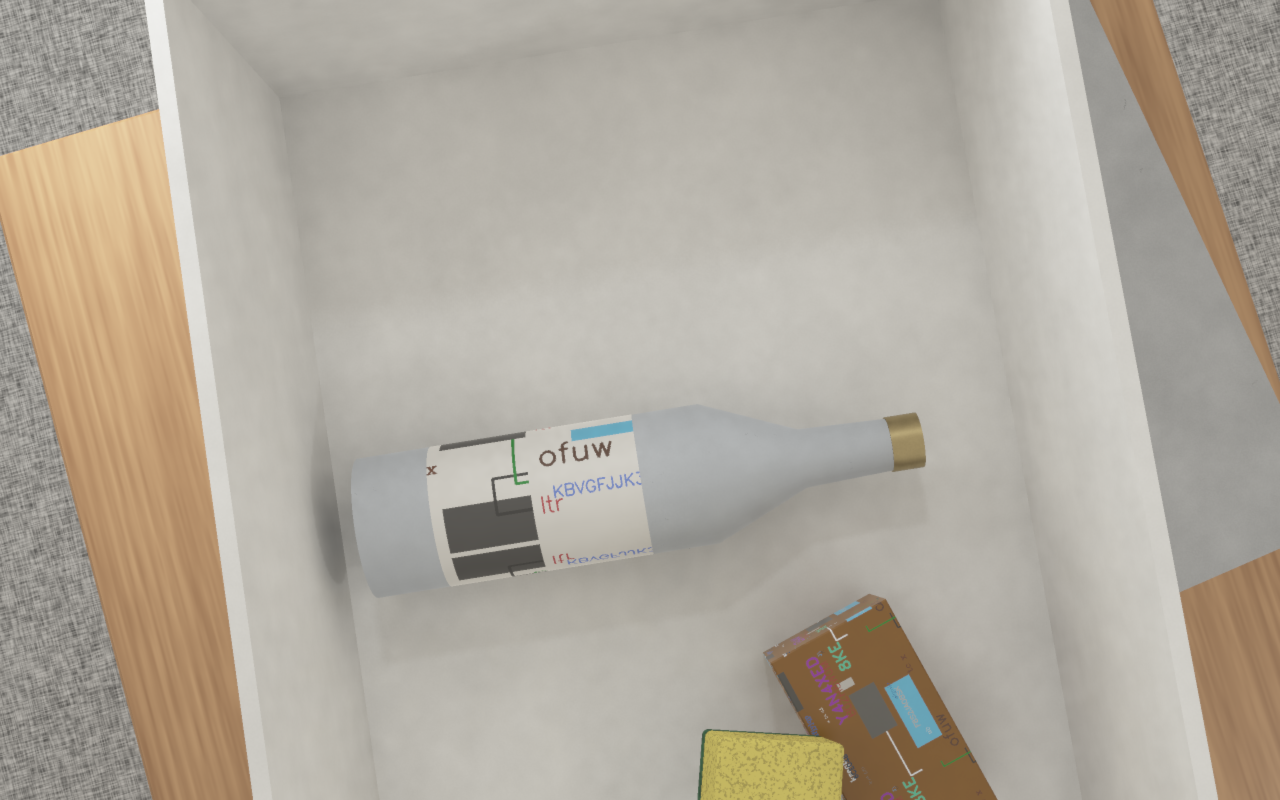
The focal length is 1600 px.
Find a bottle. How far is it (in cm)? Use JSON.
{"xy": [597, 491], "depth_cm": 82.3}
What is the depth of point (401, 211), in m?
0.915
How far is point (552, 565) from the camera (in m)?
0.844
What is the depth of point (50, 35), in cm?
157.2
